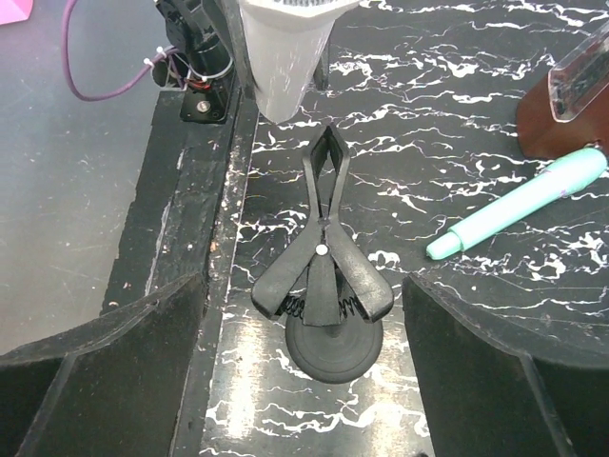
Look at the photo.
remaining gripper advance to the brown metronome block ... 30 cm
lateral correction for the brown metronome block ... right
fingertip-to-stand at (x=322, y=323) distance ... 2 cm
